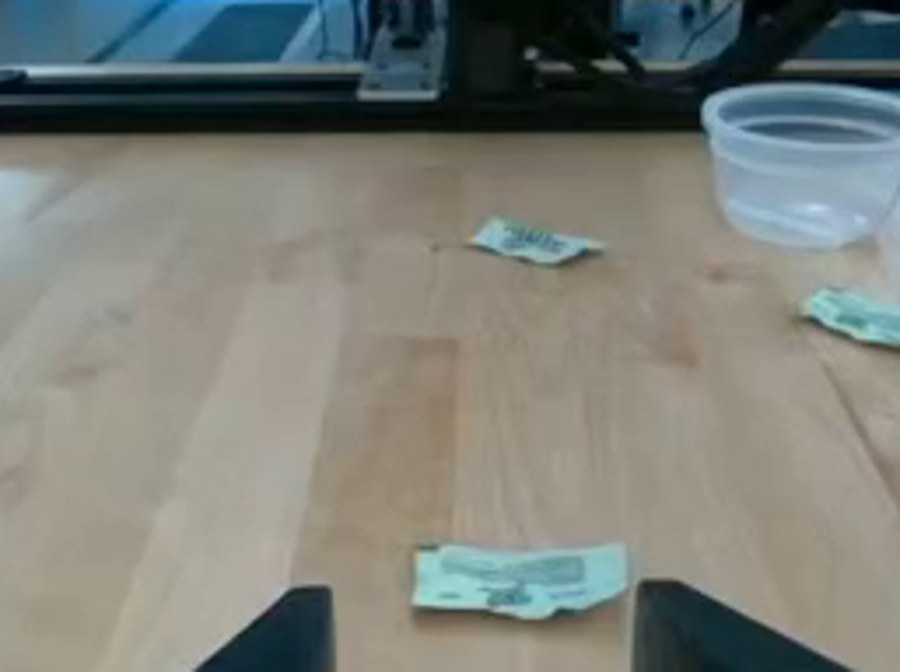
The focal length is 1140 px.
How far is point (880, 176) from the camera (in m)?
0.512
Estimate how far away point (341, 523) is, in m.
0.356
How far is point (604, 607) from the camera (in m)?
0.317
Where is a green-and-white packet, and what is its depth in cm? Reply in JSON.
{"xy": [516, 582], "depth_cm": 32.6}
